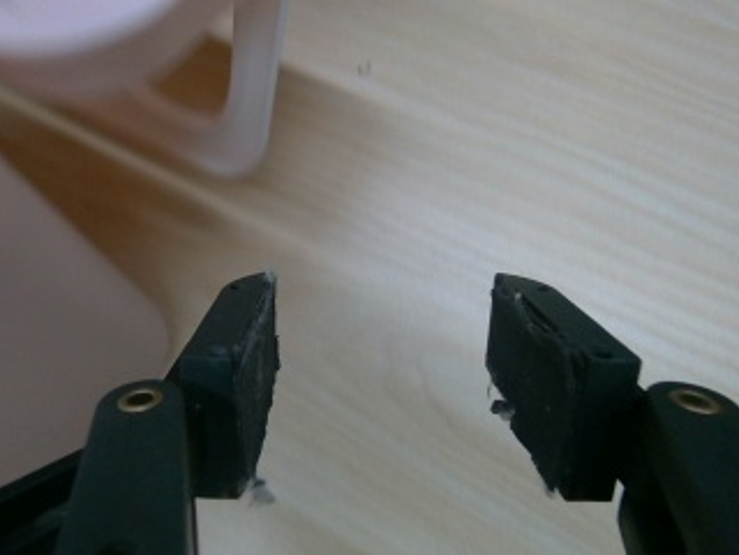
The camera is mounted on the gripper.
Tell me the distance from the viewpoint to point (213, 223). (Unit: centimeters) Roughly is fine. 21 centimeters
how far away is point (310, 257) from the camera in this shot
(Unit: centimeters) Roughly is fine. 20 centimeters
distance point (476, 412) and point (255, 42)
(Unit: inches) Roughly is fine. 8 inches
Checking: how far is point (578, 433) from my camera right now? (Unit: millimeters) 73 millimeters
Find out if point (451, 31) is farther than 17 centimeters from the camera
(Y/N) Y
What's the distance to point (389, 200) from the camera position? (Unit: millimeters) 215 millimeters
